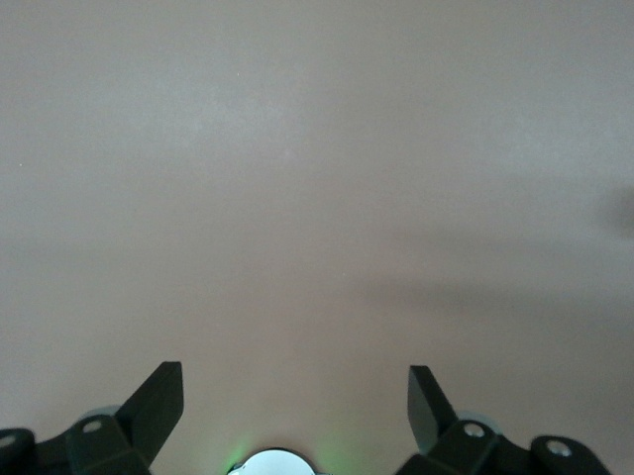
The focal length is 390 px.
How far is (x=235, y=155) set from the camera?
0.60 metres

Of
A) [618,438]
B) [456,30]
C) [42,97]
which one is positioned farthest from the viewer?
[618,438]

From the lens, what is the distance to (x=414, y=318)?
639 mm

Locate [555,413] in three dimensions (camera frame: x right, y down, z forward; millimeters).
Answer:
(409, 298, 661)

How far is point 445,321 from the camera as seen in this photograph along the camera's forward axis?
0.64 meters

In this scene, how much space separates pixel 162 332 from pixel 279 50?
500mm

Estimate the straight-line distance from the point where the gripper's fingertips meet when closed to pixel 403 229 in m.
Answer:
0.47

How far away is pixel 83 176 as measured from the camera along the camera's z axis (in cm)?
61.5

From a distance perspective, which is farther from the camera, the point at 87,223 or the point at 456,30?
the point at 87,223

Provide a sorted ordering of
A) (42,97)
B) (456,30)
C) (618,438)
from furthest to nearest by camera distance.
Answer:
(618,438) > (42,97) > (456,30)

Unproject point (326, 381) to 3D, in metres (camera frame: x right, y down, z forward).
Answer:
(0.011, 0.244, 0.668)

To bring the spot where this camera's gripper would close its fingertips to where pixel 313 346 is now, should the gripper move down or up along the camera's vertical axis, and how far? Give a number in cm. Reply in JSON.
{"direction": "down", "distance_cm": 11.8}

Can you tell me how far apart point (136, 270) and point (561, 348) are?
0.73m

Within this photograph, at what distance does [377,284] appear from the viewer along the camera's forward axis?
63.0 centimetres

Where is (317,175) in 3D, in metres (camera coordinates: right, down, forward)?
(-0.004, -0.103, 0.600)

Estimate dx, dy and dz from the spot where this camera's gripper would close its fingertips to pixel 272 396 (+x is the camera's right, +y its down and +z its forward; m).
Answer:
(-0.073, 0.212, 0.514)

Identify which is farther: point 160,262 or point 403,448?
point 403,448

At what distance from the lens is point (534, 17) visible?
543 millimetres

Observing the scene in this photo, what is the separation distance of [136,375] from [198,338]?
0.14 metres

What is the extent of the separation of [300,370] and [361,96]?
462 mm

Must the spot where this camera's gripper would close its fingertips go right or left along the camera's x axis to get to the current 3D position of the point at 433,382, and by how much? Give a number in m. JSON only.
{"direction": "right", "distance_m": 0.050}

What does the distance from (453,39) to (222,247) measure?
47.3 centimetres

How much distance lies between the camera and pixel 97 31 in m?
0.57

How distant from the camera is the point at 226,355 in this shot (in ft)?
2.19

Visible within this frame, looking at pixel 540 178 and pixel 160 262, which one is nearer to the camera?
pixel 540 178

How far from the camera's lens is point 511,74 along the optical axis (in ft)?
1.83

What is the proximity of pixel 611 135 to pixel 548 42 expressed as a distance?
0.17 metres
